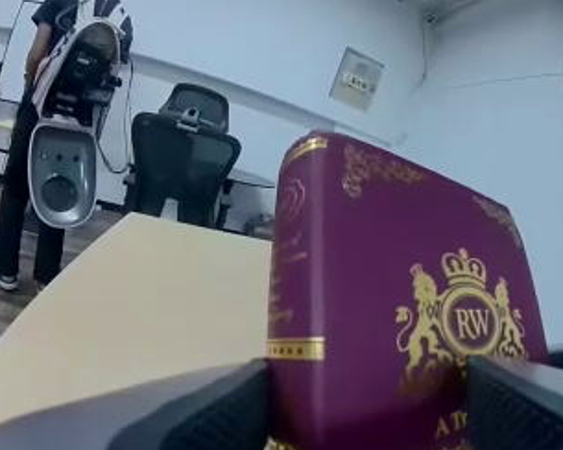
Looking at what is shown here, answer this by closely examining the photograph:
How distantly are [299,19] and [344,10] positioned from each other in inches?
18.42

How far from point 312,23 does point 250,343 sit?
2862mm

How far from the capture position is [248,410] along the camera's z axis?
0.311 feet

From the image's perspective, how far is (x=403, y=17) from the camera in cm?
234.4

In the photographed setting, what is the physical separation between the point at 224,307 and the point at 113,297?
0.17 meters

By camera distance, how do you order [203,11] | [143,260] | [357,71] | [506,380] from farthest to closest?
1. [357,71]
2. [203,11]
3. [143,260]
4. [506,380]

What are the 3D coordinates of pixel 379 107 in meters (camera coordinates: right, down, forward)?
(0.969, -1.243, 2.631)

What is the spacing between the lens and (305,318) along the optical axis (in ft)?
0.32

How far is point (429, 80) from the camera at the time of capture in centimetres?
239.7

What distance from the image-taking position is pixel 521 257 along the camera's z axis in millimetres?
122

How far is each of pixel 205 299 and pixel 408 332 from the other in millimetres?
428

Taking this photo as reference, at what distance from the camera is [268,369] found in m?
0.11

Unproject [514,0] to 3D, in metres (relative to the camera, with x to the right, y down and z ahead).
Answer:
(1.766, -1.930, 1.367)

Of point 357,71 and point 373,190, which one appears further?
point 357,71

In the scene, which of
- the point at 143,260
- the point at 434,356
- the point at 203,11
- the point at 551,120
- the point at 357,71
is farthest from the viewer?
the point at 357,71

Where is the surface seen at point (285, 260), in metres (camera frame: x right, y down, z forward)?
(0.001, 0.014, 0.111)

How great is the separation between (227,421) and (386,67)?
3.15 m

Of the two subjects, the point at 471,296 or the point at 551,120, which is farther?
the point at 551,120

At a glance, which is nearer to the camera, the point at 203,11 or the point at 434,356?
the point at 434,356

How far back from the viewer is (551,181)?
107.5cm

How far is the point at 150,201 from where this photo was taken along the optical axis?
140.9cm

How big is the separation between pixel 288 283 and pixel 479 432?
0.324ft

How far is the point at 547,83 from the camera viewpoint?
112.0 cm
